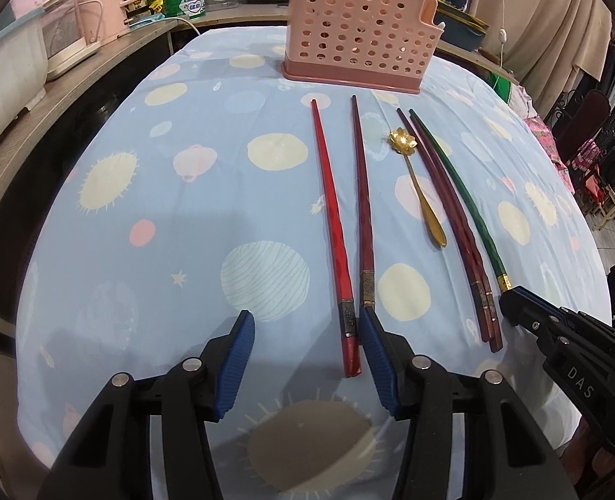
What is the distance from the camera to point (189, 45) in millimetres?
323

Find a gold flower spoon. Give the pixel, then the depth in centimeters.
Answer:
(417,184), 18.5 centimeters

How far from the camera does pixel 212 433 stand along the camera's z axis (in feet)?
0.308

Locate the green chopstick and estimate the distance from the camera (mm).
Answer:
(470,201), 181 mm

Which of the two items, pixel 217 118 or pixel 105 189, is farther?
pixel 217 118

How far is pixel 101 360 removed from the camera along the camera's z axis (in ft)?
0.328

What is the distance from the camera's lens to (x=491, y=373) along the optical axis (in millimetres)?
64

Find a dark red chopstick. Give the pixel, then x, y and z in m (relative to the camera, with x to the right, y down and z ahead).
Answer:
(360, 193), at (0.037, -0.038, 0.171)

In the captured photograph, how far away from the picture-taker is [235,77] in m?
0.244

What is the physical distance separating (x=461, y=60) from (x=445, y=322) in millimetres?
877

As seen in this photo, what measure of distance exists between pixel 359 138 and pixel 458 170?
9.9cm

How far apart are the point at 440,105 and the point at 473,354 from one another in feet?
0.996

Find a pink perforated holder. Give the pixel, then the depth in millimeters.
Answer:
[358, 34], 200 millimeters

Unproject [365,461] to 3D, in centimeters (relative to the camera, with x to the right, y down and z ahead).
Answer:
(2.9, 10.5, 9.3)

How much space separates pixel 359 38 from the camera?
0.208m

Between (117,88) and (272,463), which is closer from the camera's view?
(272,463)

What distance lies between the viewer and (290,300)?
0.132 metres

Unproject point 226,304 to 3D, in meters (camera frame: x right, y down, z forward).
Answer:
(-0.042, 0.028, 0.127)

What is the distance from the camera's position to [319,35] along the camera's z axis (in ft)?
0.667

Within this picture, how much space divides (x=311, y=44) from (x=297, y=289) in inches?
10.10

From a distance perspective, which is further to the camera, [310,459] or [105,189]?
[105,189]
